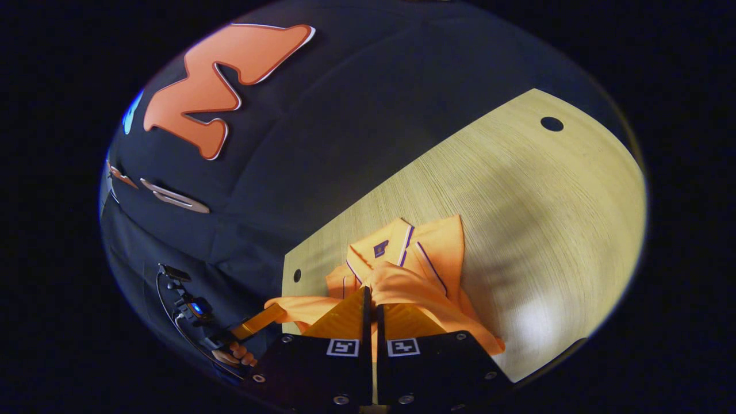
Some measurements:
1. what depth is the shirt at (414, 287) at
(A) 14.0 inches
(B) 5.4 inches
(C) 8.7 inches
(B) 5.4 inches
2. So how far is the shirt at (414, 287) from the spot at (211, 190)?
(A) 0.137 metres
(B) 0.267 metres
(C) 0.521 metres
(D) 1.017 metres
(C) 0.521 metres
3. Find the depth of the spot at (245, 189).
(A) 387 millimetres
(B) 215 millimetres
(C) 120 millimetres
(A) 387 millimetres
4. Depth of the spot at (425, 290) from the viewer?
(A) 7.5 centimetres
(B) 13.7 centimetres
(B) 13.7 centimetres
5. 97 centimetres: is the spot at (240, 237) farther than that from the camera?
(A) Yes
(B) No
(B) No
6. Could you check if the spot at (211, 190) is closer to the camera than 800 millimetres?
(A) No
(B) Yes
(B) Yes
